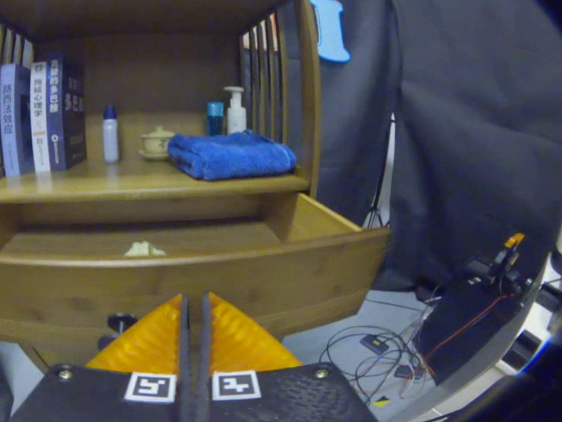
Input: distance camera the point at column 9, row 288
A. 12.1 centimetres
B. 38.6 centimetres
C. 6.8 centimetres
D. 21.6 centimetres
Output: A. 12.1 centimetres
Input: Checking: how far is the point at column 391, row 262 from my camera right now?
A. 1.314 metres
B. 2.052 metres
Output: A. 1.314 metres
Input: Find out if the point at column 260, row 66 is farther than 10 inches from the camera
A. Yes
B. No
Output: A. Yes
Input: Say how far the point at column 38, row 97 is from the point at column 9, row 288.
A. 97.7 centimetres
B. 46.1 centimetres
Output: B. 46.1 centimetres
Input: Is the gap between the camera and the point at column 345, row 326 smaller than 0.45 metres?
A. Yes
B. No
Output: B. No
